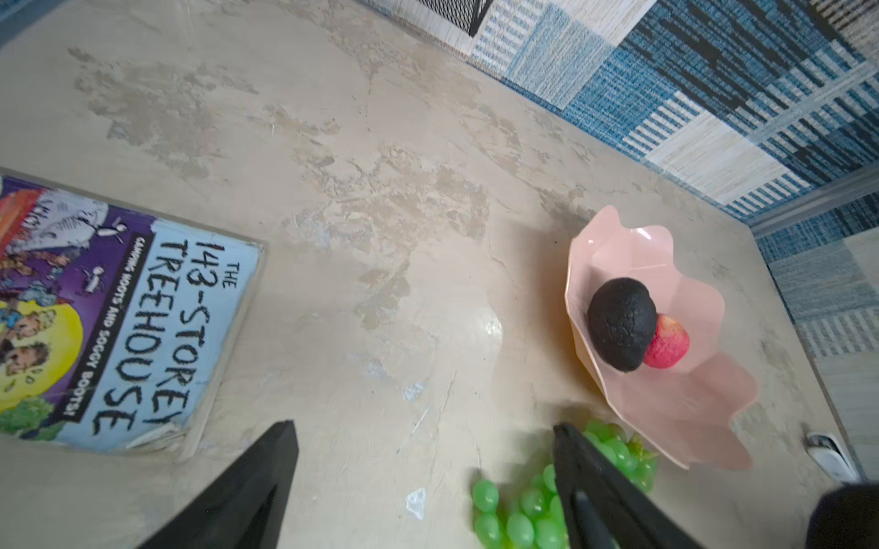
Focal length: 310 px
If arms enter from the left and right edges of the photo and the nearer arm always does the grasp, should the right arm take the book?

no

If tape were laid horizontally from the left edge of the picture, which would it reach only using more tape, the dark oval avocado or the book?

the dark oval avocado

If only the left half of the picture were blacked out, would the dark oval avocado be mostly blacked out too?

no

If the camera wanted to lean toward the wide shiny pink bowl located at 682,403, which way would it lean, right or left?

right

